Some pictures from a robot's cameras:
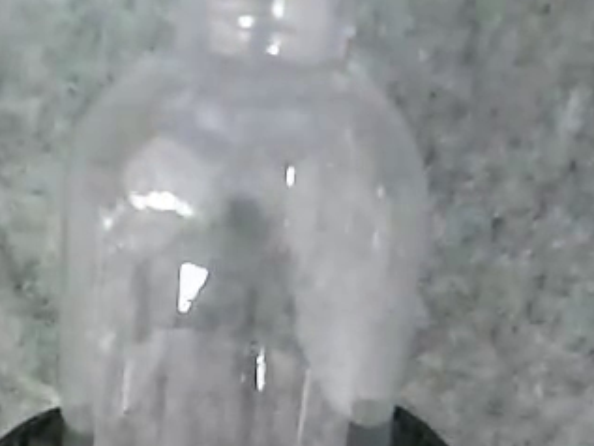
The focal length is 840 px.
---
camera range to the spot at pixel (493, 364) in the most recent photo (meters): 0.138
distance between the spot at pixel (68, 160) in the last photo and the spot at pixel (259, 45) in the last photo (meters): 0.034
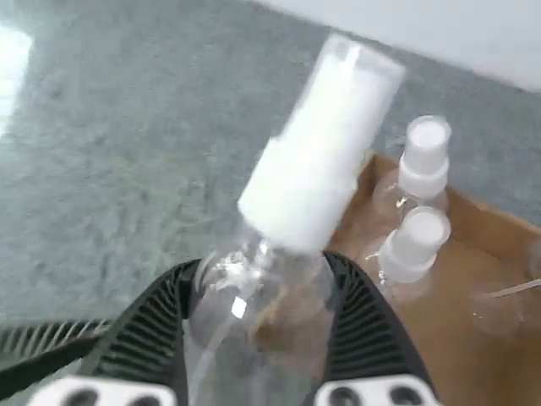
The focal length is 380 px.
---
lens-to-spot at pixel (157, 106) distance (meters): 0.430
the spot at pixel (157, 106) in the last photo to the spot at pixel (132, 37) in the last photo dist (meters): 0.132
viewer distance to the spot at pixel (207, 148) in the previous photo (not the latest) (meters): 0.116
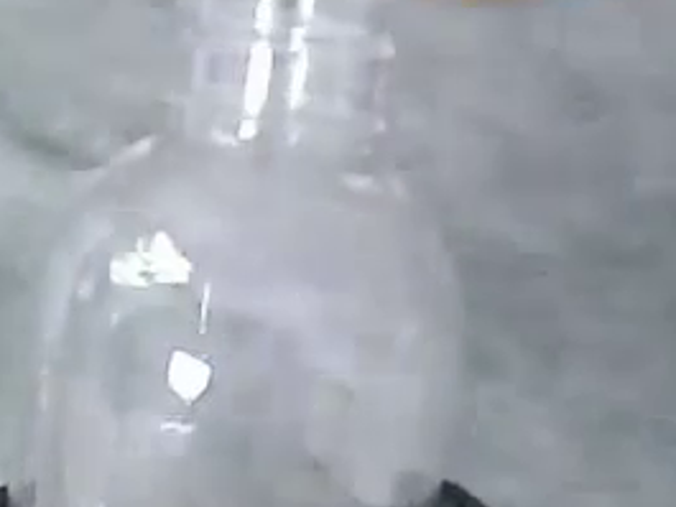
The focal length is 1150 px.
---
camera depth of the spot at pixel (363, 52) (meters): 0.234
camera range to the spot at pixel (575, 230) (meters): 0.241
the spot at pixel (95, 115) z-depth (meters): 0.231
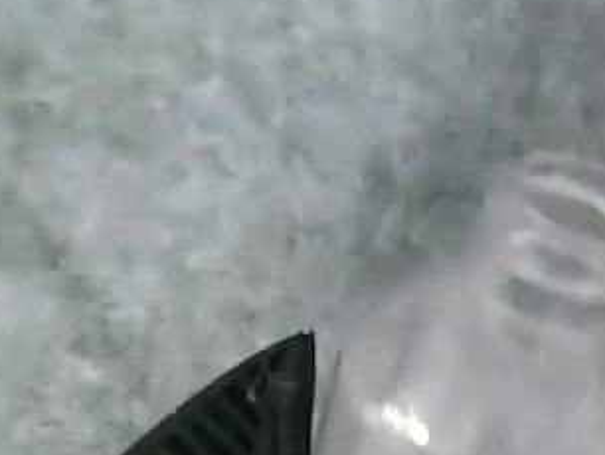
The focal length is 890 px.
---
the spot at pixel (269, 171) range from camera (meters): 0.123
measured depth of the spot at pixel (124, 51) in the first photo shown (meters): 0.120
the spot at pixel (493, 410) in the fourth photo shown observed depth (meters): 0.117
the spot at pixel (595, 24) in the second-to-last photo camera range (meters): 0.239
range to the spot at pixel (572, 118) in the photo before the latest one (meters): 0.240
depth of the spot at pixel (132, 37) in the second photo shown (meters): 0.491
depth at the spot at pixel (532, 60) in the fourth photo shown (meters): 0.106
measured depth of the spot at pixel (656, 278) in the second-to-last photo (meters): 0.242
